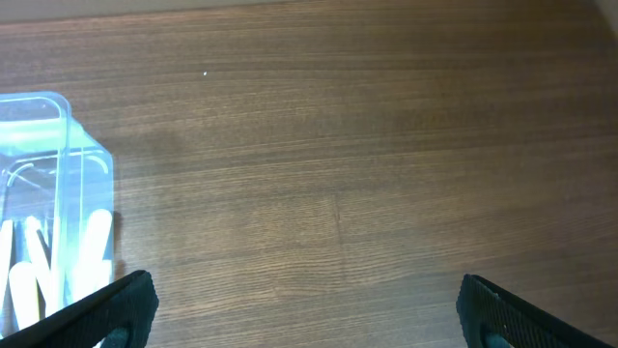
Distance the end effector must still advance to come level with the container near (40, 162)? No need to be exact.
24 cm
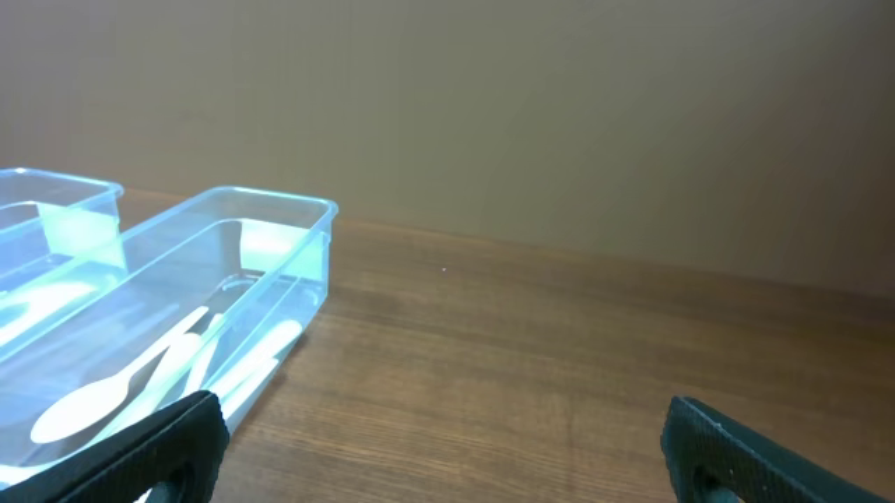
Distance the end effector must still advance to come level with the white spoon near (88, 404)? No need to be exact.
17 cm
